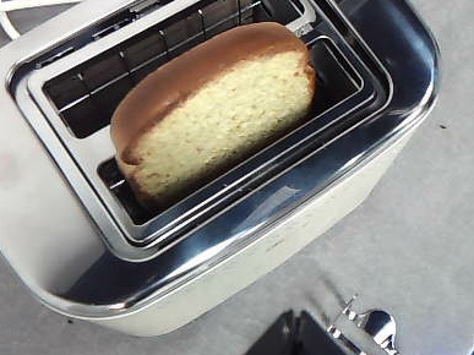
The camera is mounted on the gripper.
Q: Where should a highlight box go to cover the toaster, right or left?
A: left
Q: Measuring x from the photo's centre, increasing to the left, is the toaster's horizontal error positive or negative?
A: positive
